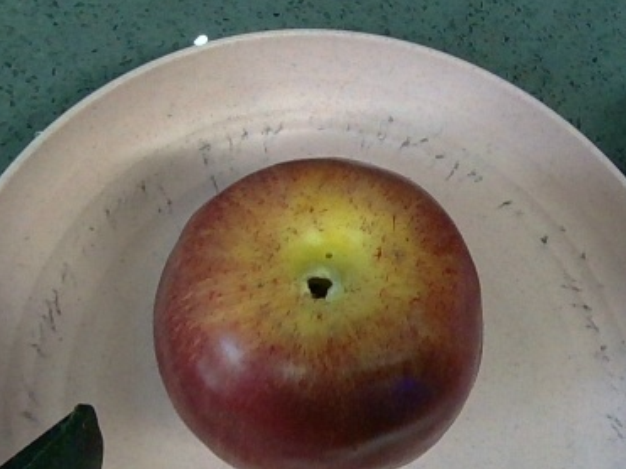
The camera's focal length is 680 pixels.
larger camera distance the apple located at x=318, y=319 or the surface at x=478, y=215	the surface at x=478, y=215
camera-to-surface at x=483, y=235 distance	227 millimeters
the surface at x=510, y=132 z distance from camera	231 millimeters
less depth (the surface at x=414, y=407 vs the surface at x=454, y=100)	the surface at x=414, y=407
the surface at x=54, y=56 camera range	228 millimeters
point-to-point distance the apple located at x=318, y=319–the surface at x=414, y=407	26 millimeters
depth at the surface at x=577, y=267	225 millimeters
